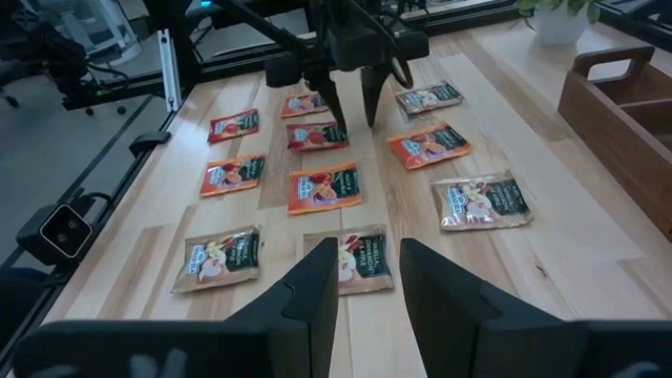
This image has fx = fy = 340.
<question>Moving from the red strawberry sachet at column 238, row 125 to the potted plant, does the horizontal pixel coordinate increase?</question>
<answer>yes</answer>
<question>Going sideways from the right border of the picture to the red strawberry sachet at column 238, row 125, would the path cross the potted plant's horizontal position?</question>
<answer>yes</answer>
